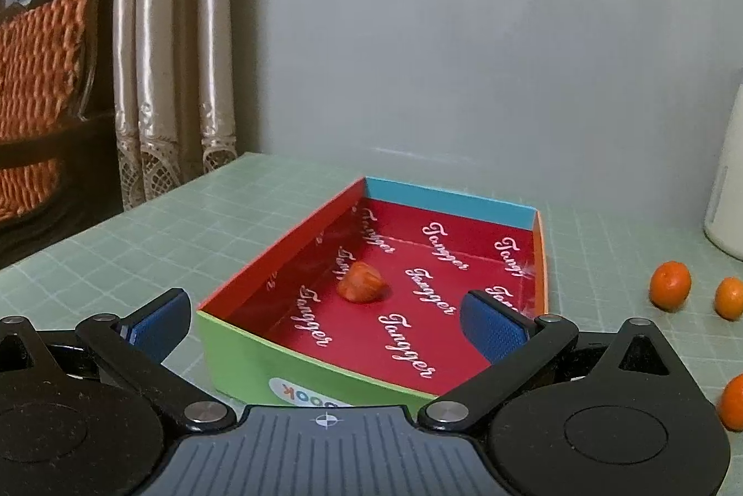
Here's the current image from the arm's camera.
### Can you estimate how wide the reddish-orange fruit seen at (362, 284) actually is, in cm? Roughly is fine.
3 centimeters

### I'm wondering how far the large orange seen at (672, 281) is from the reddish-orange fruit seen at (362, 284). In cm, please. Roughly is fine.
26 centimeters

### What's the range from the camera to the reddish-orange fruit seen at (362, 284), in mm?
287 millimeters

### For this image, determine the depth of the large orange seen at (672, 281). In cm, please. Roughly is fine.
24 centimeters

